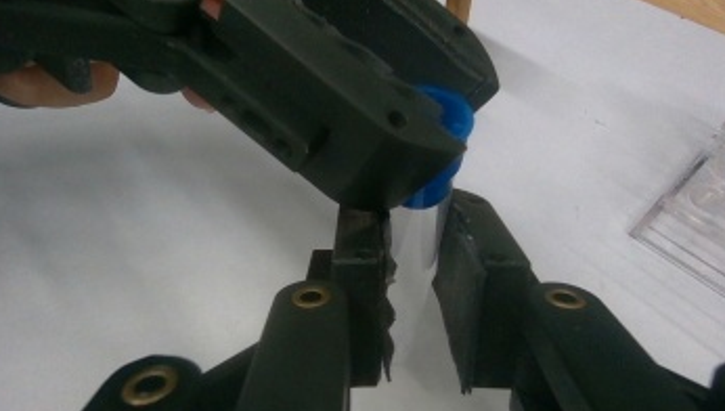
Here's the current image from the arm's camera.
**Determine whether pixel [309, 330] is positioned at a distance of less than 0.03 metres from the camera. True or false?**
False

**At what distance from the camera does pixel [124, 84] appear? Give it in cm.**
30 centimetres, roughly.

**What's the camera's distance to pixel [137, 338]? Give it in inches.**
Maybe 8 inches.

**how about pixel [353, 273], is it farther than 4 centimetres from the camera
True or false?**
True

